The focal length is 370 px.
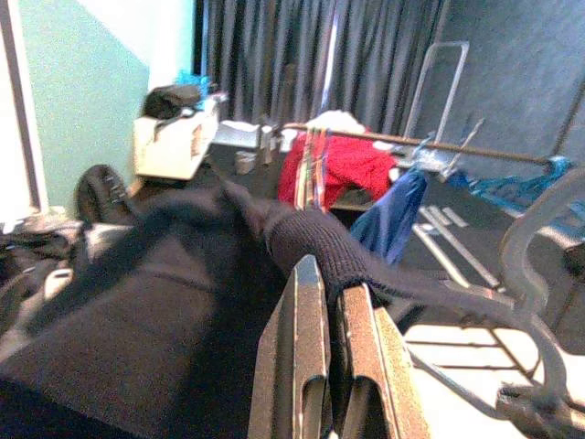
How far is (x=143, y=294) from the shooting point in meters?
0.128

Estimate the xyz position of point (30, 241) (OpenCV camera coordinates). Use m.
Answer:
(-0.654, 0.056, 0.912)

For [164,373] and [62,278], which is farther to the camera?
[62,278]

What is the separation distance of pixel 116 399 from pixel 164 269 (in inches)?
1.91

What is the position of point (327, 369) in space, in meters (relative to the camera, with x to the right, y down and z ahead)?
(0.005, 0.025, 0.062)

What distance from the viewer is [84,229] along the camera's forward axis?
1.114m

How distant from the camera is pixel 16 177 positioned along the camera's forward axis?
1.097 meters

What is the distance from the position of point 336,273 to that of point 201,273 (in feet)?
0.218

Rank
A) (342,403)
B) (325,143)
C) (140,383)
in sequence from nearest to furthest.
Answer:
(342,403) < (140,383) < (325,143)

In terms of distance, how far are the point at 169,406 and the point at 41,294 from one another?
3.239 ft

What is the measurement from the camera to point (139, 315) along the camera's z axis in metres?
0.120

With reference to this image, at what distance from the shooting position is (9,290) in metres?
0.851

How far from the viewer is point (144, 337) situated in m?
0.112

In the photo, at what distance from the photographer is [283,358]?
0.064 meters

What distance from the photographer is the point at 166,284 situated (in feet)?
0.432

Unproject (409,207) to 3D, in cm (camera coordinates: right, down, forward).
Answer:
(32.7, -3.4, 106.4)

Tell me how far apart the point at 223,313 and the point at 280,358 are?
6.3 cm

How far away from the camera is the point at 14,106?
1.060 metres

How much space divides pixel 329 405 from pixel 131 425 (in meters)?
0.063

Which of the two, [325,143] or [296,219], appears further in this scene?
[325,143]

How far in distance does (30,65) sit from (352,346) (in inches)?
55.59

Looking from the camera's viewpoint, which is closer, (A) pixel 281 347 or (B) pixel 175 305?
(A) pixel 281 347

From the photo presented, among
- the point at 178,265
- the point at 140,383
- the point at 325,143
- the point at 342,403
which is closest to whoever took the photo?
the point at 342,403
